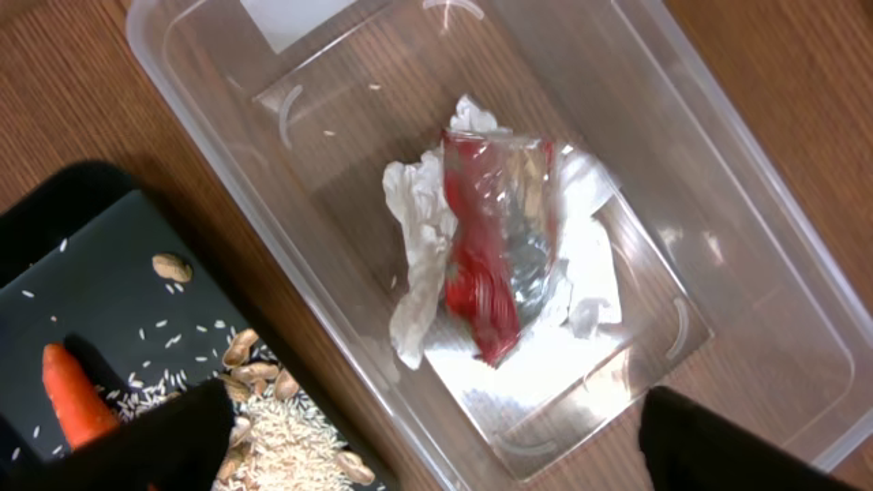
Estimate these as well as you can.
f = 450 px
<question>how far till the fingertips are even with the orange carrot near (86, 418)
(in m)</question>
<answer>0.109 m</answer>
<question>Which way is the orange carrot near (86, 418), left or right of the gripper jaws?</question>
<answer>left</answer>
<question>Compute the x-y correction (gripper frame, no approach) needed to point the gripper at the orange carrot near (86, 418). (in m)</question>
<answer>left 0.200 m / down 0.125 m</answer>
